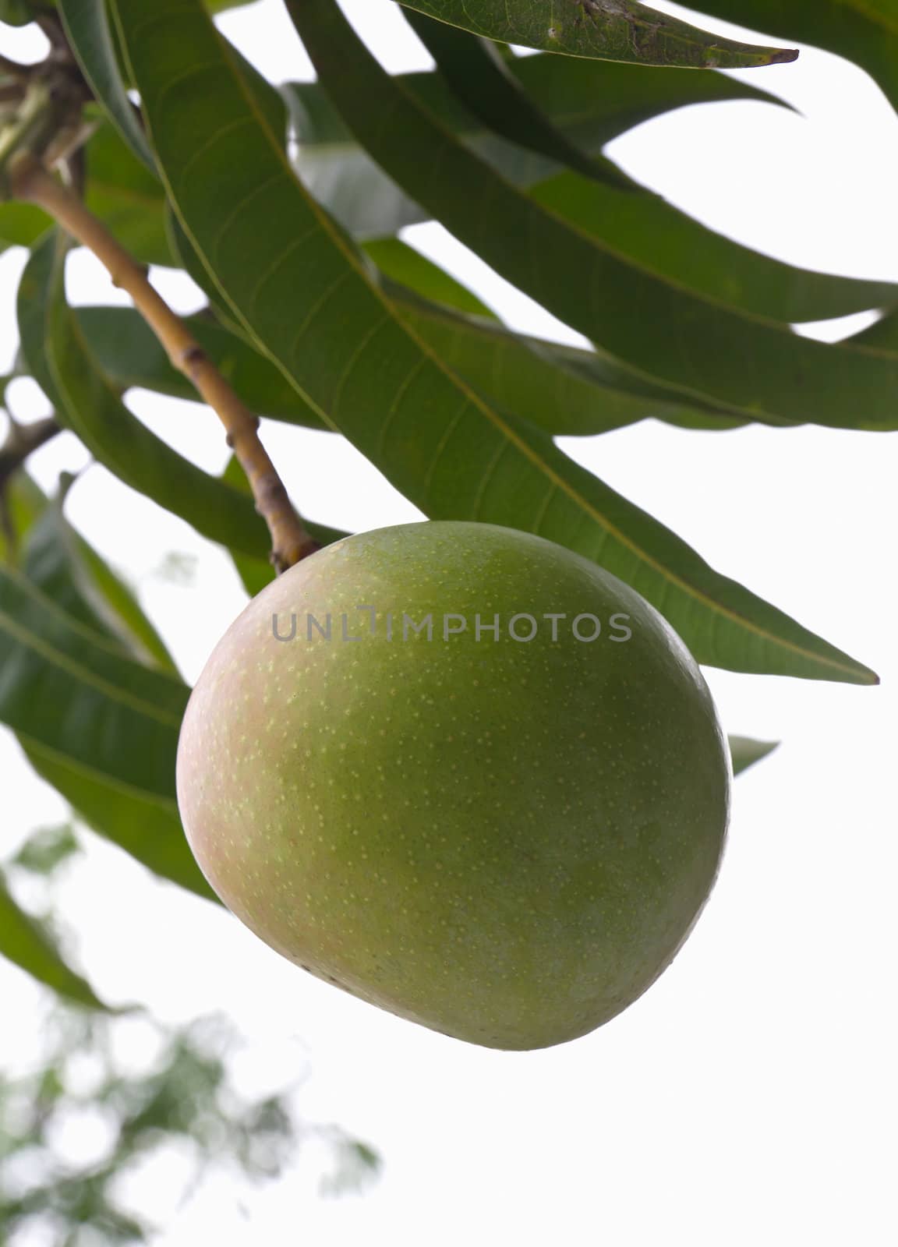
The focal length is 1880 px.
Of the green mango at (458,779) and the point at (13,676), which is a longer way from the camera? point at (13,676)
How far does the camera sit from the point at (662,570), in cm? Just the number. 33.4
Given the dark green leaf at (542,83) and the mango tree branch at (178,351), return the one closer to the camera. mango tree branch
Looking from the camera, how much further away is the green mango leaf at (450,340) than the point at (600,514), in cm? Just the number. 6.4
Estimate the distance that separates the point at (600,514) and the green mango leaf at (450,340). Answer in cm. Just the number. 8.0
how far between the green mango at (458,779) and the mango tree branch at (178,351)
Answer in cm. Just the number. 10.2
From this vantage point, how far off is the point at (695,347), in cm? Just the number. 37.3
